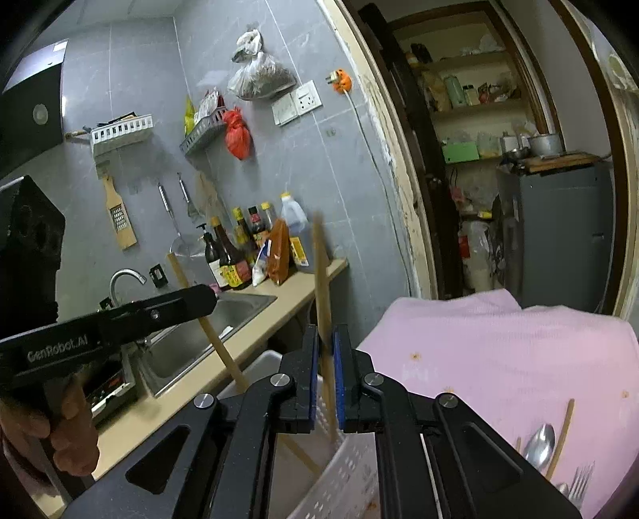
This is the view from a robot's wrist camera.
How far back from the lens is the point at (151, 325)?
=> 10.0 centimetres.
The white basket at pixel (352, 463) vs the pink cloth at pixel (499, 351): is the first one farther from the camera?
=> No.
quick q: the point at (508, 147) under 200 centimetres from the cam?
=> Yes.
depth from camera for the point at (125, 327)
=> 7.7 centimetres.
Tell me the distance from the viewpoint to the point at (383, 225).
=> 64.7 centimetres.
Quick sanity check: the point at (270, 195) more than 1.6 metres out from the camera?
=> No.
